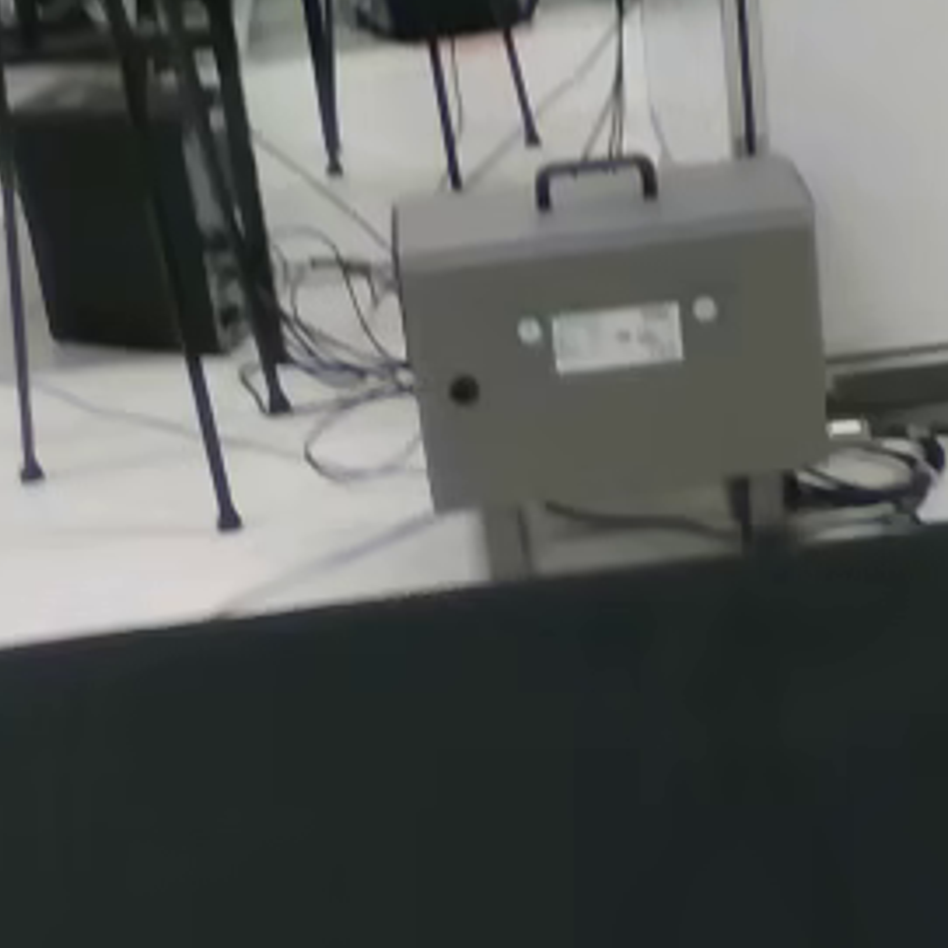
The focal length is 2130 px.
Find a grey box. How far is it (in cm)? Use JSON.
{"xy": [617, 334], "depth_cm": 230.5}
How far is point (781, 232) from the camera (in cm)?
228.5
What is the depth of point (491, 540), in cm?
244.2
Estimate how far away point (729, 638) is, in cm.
77.7
